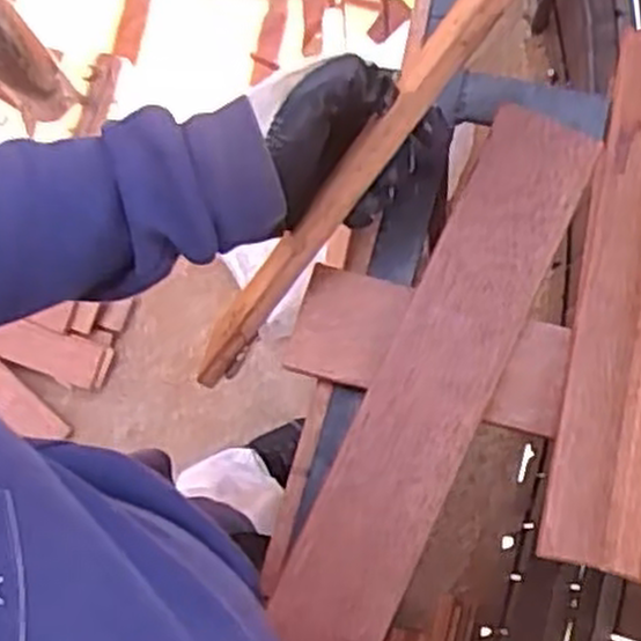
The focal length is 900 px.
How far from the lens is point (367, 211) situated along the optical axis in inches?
19.91

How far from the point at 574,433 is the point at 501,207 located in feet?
0.44

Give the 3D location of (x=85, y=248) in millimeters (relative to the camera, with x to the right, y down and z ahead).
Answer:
(-119, -36, 489)

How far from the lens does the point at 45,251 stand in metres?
0.48

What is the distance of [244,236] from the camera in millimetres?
530

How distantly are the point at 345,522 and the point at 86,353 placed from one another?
97.5 centimetres

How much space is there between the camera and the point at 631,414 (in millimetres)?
448

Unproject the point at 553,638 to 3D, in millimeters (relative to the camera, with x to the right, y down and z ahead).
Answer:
(268, 365, 989)

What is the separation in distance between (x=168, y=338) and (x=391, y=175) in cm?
93.1

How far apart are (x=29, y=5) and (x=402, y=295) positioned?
127.3 centimetres

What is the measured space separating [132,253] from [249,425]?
859 millimetres

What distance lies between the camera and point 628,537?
16.80 inches

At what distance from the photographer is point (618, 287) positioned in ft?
1.67

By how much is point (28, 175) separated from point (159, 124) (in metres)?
0.07

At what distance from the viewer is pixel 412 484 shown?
486 millimetres

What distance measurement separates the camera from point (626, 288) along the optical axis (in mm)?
508

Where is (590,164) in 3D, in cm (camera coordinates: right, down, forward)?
(15.7, -9.0, 51.5)

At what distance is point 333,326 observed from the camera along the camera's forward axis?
0.53 metres
